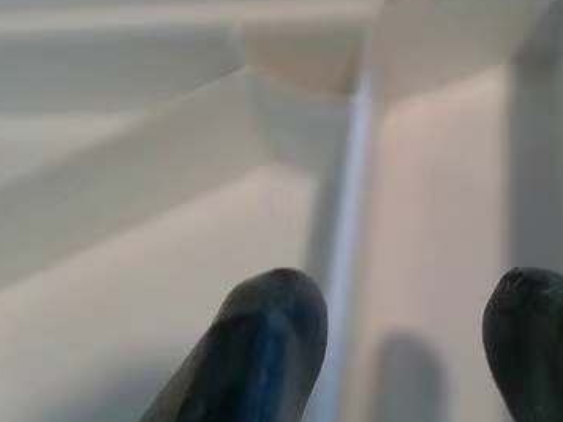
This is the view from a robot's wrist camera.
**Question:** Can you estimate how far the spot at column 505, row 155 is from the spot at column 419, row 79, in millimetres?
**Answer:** 31 mm

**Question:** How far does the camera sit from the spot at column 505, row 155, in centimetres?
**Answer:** 14.5 cm

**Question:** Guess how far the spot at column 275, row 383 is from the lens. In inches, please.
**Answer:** 2.8 in

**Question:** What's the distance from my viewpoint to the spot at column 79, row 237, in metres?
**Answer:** 0.175 m

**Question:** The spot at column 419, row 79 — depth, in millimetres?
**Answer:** 161 mm

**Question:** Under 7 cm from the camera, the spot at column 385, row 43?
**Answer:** No

